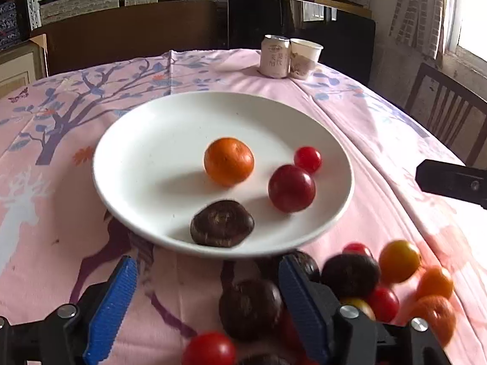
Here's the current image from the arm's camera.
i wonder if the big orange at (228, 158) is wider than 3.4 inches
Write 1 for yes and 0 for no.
0
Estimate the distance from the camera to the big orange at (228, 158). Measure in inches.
9 inches
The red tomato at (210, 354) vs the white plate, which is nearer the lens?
the red tomato
